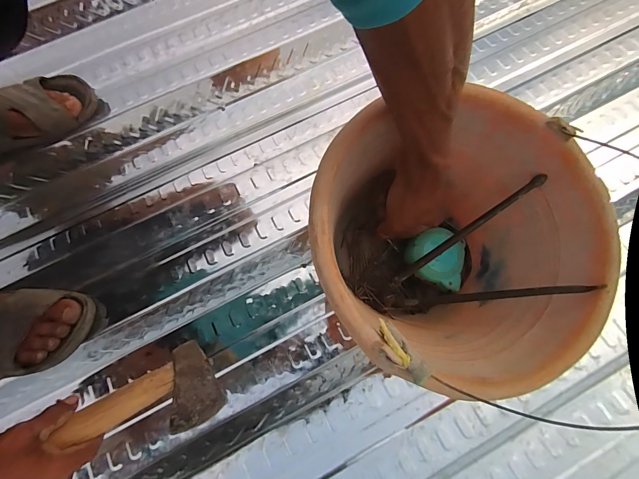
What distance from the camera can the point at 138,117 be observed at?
57.2 cm

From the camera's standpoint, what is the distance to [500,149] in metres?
0.334

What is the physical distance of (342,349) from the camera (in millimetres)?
458

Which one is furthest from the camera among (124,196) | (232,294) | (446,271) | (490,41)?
(490,41)

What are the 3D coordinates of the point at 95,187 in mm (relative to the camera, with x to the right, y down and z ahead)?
(-382, -89, 564)

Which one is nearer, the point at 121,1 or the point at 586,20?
the point at 586,20

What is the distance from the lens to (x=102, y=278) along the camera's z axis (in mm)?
456

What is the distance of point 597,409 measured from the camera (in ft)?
1.409

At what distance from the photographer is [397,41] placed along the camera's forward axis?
0.171 metres

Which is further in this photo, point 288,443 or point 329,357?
point 329,357

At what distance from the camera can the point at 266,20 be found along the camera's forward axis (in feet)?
1.972

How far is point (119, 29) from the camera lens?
0.693 meters

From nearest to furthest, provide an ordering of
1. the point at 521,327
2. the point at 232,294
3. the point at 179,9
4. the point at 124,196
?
1. the point at 521,327
2. the point at 232,294
3. the point at 124,196
4. the point at 179,9

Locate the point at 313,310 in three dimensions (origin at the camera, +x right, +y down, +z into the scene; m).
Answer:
(-0.009, 0.102, 0.475)

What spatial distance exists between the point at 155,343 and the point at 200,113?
1.299 feet

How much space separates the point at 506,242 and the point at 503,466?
278 mm

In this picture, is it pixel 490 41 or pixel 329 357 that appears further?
pixel 490 41

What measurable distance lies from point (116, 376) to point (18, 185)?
369 millimetres

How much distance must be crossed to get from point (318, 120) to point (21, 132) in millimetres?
463

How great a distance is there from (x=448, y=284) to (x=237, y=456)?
32.9 cm

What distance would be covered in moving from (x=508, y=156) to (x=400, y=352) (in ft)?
0.756

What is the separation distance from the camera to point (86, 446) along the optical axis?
335 mm

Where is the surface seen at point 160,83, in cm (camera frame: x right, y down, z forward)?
(-26.9, -26.5, 55.9)
